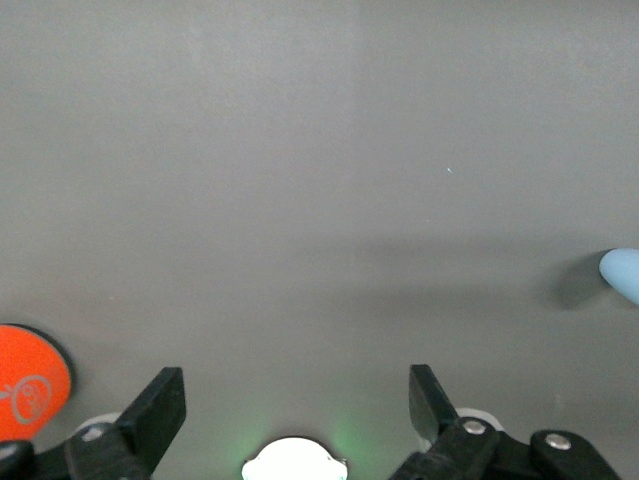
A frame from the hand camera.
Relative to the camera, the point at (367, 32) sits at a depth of 49.8 cm.
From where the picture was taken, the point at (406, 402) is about 65.0 cm away.
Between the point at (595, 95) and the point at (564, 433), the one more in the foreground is the point at (564, 433).
